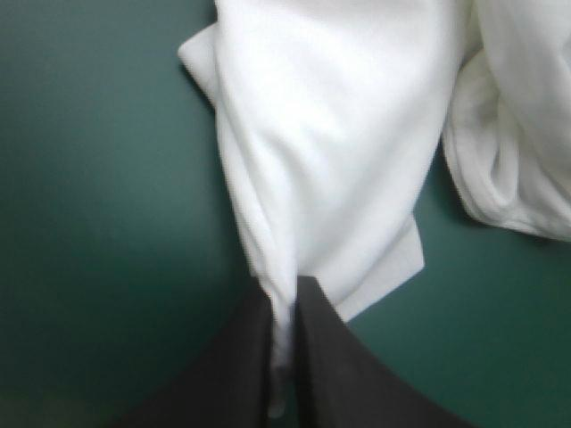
Relative to the camera, pixel (164, 13) sits at a depth of 14 cm.
Measured point to point, pixel (523, 355) and pixel (63, 233) are 15 cm apart.
The distance from the camera to pixel (484, 233) is 16 cm.
The photo places pixel (63, 233) at a depth of 13 cm.
